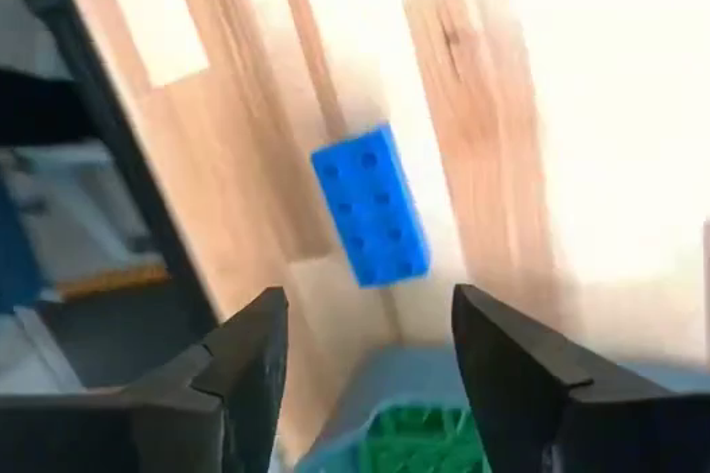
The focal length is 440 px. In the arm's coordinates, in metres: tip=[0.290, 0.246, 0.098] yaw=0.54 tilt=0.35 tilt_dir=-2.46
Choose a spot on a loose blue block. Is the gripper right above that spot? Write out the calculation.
Loose blue block: at (372, 220)
Spot straight below the gripper: (415, 203)
Offset right in the image ≈ -0.018 m
Offset up in the image ≈ -0.008 m
Image right, in the arm's axes = (cos(yaw), sin(yaw)) = (cos(0.54), sin(0.54)) = (0.858, 0.514)
Image up, in the arm's axes = (-sin(yaw), cos(yaw)) = (-0.514, 0.858)
Move = offset right × image right + offset up × image up = -0.018 × (0.858, 0.514) + (-0.008) × (-0.514, 0.858) = (-0.011, -0.016) m
New position = tip + move = (0.290, 0.246) + (-0.011, -0.016) = (0.279, 0.230) m
Distance to move = √((-0.011)² + (-0.016)²) = 0.019 m
Lined up (within 0.02 m)? 0.019 < 0.02, so yes
